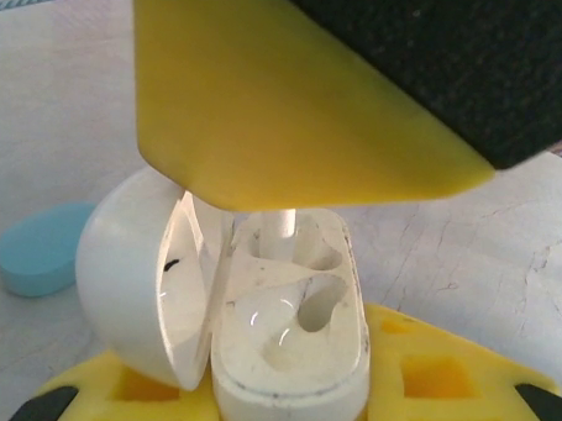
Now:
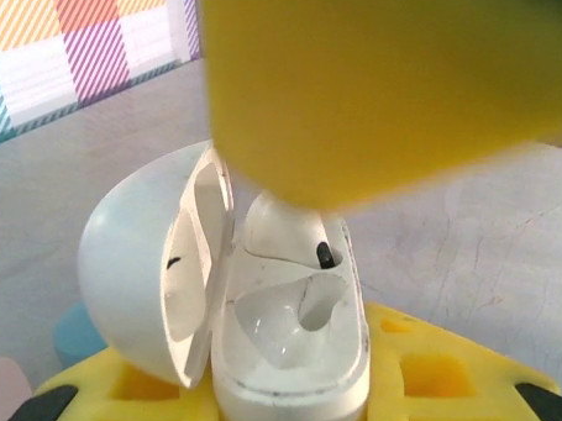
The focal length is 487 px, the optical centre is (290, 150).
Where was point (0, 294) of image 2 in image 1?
out of view
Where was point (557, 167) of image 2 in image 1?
[531, 163]
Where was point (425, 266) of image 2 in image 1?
[390, 239]
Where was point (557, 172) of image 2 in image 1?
[530, 168]
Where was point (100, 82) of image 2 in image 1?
out of view
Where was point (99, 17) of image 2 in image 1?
out of view
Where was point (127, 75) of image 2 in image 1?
out of view
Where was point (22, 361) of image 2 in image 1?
out of view
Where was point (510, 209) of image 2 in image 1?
[480, 197]
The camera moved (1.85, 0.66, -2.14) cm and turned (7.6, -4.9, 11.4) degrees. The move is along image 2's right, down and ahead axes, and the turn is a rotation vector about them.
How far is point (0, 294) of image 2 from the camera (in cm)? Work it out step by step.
Match in image 1: out of view, so can't triangulate
Depth by eye ≈ 32.2 cm
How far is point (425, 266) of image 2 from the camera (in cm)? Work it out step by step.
Match in image 1: (390, 239)
Lens distortion: small
Without the rotation = (390, 239) rotated by (-7.6, 4.9, -11.4) degrees = (461, 283)
Parallax in x = 461 − 425 = 36 px
Pixels from centre = 461 − 290 = 171 px
Depth = (focal length × move right − pixels from centre × move ahead) ÷ parallax = (487 × 1.85 − 171 × (-2.14)) ÷ 36 = (900.95 − (-365.94)) ÷ 36 = 1266.89 ÷ 36 = 35.2 cm
